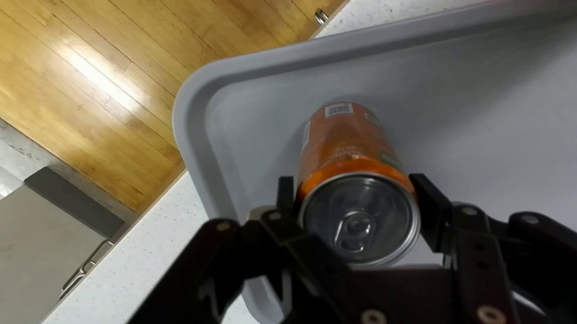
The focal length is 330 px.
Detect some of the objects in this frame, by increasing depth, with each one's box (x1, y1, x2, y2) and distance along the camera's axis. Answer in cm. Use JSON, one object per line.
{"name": "gray plastic tray", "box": [173, 1, 577, 229], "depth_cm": 23.2}
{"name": "gray cabinet", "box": [0, 185, 105, 324], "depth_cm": 119.1}

